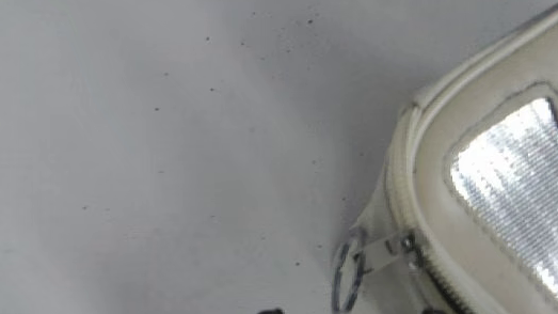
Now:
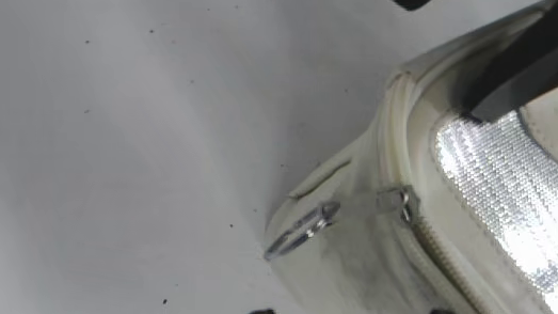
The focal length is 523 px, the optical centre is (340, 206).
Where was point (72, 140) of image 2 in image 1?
[147, 200]
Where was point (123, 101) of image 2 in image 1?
[189, 158]
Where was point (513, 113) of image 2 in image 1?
[552, 123]
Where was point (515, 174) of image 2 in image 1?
[557, 194]
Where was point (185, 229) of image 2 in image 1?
[253, 271]
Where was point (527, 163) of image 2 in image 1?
out of view
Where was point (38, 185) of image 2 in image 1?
[122, 244]
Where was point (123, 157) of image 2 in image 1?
[192, 210]
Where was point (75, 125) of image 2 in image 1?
[149, 186]
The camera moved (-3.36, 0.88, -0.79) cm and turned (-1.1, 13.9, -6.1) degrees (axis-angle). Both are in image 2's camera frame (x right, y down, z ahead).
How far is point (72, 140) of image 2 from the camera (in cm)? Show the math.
In image 1: (147, 200)
Lens distortion: small
With the camera's turn undone = (147, 200) rotated by (1.1, -13.9, 6.1) degrees = (-12, 158)
Shift in x = -12 − 72 = -84 px
Pixels from centre = -12 − 340 = -352 px
Depth = (focal length × move right − pixels from centre × move ahead) / shift = (523 × (-3.36) − (-352) × (-0.79)) / (-84) = (-1757.28 − 278.08) / (-84) = -2035.36 / (-84) = 24.2 cm
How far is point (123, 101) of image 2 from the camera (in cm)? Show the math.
In image 1: (189, 158)
Lens distortion: small
With the camera's turn undone = (189, 158) rotated by (1.1, -13.9, 6.1) degrees = (45, 117)
Shift in x = 45 − 123 = -78 px
Pixels from centre = 45 − 340 = -295 px
Depth = (focal length × move right − pixels from centre × move ahead) / shift = (523 × (-3.36) − (-295) × (-0.79)) / (-78) = (-1757.28 − 233.05) / (-78) = -1990.33 / (-78) = 25.5 cm
